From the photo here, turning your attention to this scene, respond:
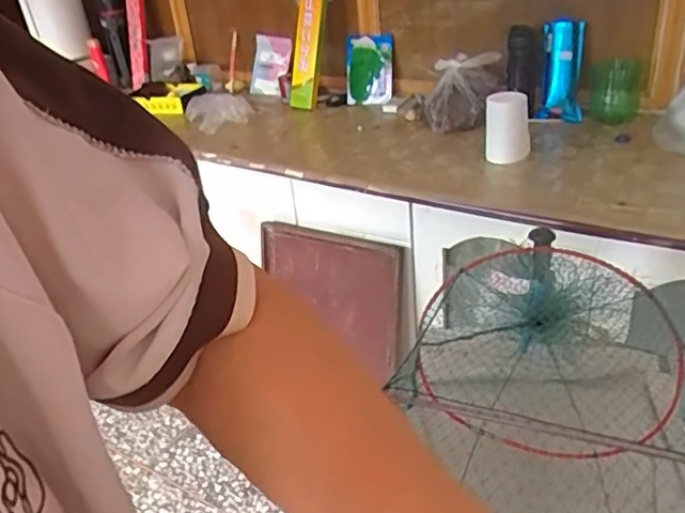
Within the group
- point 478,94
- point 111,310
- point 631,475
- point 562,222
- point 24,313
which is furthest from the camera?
point 478,94

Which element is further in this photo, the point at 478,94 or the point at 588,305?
the point at 478,94

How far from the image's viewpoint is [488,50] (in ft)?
4.535

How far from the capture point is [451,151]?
125.5 cm

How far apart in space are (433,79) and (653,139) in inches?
20.20

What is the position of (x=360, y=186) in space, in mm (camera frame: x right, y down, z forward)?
(35, -137, 1166)

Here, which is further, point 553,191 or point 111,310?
point 553,191

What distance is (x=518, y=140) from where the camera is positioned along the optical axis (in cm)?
116.1

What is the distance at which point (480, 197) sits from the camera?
41.66 inches

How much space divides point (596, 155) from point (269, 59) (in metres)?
0.938

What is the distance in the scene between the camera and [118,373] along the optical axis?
23.0 cm

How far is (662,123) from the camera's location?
3.724 feet

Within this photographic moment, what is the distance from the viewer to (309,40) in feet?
4.966

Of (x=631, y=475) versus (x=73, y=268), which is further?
(x=631, y=475)

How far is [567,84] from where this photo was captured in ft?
4.259

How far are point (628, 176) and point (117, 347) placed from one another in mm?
1089

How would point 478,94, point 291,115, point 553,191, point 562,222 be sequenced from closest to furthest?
point 562,222 → point 553,191 → point 478,94 → point 291,115

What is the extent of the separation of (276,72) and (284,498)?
1585 millimetres

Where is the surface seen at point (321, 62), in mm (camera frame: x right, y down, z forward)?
(-58, -527, 1623)

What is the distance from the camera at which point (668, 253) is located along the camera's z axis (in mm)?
910

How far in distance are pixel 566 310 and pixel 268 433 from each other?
47.2cm

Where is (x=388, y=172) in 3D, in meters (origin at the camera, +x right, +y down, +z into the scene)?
(0.091, -0.166, 1.182)

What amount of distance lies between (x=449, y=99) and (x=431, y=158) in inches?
8.47
